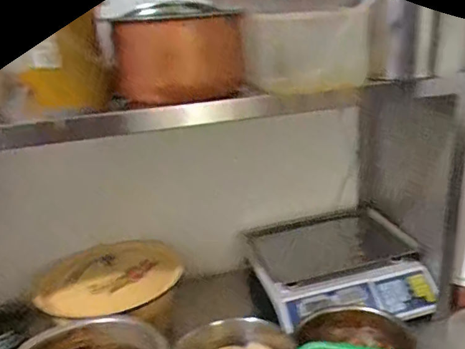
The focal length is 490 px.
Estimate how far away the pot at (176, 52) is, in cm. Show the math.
Endpoints: (114, 50), (244, 50)
Physical span ≈ 17.3 cm
Apparent span = 244 − 114 = 130 px
Distance = focal length × physical span ÷ apparent span = 490 × 17.3 ÷ 130 = 65.2 cm
